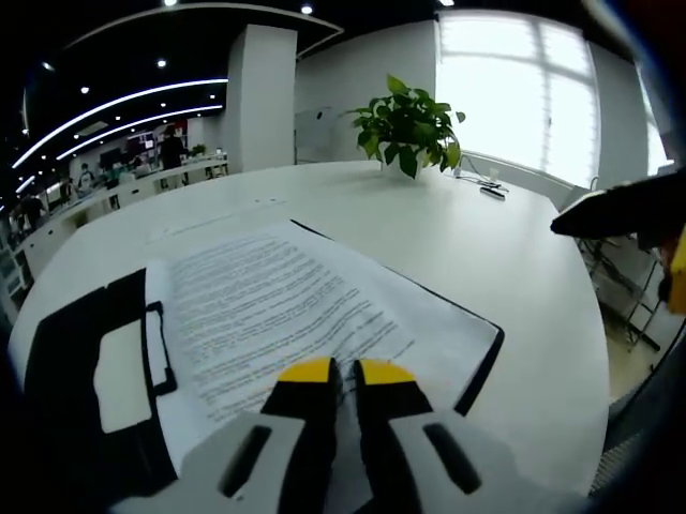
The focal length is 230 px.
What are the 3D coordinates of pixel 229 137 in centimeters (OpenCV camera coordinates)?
(-147.3, -151.8, 231.4)

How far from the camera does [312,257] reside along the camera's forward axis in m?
0.219

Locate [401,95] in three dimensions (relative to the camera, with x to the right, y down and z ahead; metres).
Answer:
(0.174, -0.500, 0.556)

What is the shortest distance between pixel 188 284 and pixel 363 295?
159mm

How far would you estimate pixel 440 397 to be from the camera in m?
0.092

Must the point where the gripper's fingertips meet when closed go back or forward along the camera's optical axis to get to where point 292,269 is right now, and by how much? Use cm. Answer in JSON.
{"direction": "forward", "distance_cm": 8.4}

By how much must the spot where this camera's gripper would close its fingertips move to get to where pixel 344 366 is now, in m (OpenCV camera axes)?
(-0.004, 0.002, -0.001)

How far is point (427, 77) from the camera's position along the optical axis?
174.7cm

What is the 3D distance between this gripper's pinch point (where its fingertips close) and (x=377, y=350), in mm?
17

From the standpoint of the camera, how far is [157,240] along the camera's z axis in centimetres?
27.7

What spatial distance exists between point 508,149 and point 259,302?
7.625ft

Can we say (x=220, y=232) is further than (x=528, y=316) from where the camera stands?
Yes

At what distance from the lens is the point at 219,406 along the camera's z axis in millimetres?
84

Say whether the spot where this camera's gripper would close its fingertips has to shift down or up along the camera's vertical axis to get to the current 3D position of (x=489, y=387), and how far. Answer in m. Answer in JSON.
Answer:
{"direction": "down", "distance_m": 0.025}

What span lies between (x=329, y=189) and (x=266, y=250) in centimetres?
35.4

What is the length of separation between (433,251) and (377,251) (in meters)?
0.072

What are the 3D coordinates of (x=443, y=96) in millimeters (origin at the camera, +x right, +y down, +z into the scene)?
(1012, -1654, 1740)

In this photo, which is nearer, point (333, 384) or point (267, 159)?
point (333, 384)

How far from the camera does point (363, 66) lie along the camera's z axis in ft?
7.183

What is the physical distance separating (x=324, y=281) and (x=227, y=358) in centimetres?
9.9

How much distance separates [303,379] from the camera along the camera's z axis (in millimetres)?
79

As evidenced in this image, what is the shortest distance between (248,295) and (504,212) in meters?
0.601

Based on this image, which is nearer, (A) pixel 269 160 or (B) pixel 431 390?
(B) pixel 431 390

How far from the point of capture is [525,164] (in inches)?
56.59

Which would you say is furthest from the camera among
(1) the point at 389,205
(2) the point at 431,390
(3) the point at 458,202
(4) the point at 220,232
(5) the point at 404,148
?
(5) the point at 404,148

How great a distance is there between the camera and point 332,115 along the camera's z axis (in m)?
2.696

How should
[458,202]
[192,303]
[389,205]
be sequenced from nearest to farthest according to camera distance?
[192,303]
[389,205]
[458,202]
